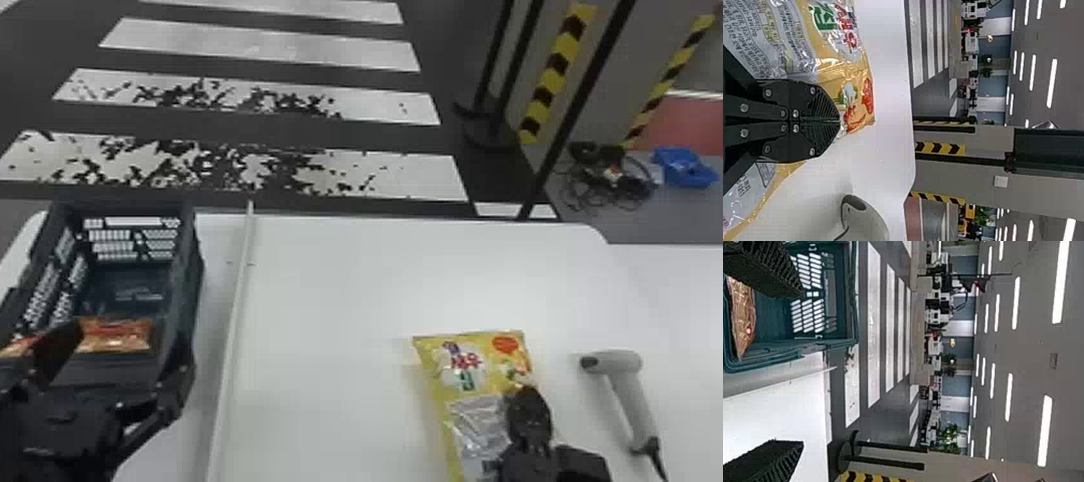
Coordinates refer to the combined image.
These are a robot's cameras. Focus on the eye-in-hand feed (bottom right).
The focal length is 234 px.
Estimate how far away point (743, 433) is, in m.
0.408
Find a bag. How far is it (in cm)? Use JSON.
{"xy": [743, 316], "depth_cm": 21.2}
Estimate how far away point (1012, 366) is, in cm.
601.9
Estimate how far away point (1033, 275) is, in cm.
471.4
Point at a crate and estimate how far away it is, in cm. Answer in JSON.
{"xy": [785, 351], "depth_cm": 27.2}
